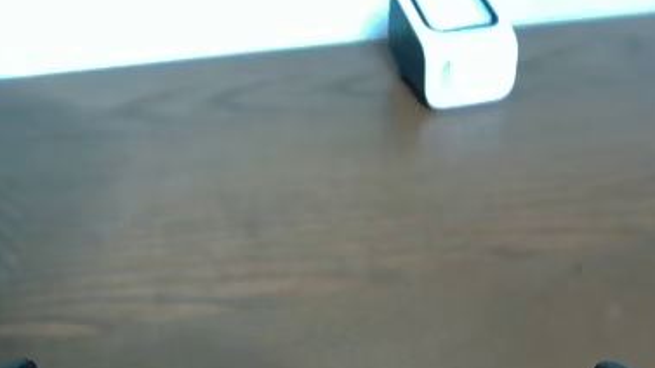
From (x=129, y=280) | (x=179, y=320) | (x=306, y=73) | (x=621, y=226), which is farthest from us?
(x=306, y=73)

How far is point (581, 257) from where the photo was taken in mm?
360

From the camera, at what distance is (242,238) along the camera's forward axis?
0.369m

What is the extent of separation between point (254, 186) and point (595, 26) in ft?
1.556

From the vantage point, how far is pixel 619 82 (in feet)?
1.804

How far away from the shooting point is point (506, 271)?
349 mm

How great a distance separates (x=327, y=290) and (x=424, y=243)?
7.5cm

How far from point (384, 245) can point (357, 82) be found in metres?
0.227

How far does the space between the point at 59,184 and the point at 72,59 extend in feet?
0.645

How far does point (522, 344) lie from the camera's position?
1.002 feet

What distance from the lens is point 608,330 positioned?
1.030 feet

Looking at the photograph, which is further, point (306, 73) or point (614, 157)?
point (306, 73)

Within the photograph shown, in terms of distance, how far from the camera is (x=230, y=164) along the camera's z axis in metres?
0.436

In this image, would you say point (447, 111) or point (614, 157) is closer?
point (614, 157)

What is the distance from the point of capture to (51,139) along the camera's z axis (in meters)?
0.464

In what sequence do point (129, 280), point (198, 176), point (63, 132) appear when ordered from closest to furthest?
1. point (129, 280)
2. point (198, 176)
3. point (63, 132)

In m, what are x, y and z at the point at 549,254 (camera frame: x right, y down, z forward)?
(0.141, 0.045, 0.361)

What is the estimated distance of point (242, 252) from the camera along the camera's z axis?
359 mm

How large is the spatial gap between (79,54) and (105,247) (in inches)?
10.90

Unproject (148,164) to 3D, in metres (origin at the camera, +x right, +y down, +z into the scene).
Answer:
(-0.140, -0.015, 0.435)

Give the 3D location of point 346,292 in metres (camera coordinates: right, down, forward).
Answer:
(0.011, 0.064, 0.334)

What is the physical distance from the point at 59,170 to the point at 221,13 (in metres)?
0.235

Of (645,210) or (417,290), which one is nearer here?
(417,290)
